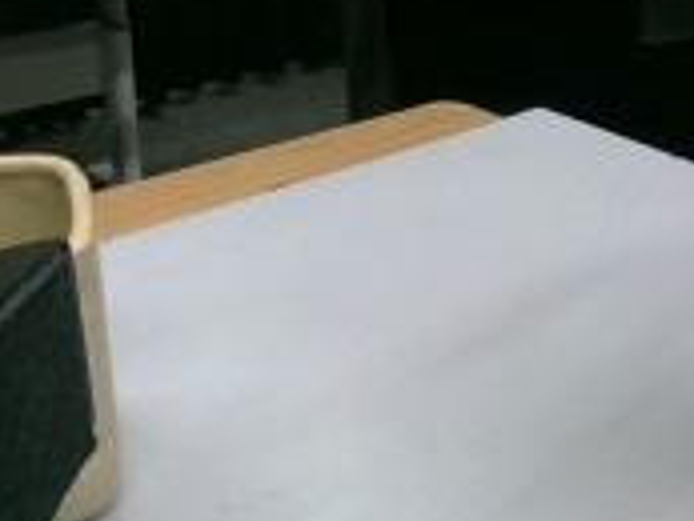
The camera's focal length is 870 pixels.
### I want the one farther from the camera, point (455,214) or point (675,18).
point (455,214)

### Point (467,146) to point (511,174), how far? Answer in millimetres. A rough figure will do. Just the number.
57

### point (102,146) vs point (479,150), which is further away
point (102,146)

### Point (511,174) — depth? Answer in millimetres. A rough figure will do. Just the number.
610

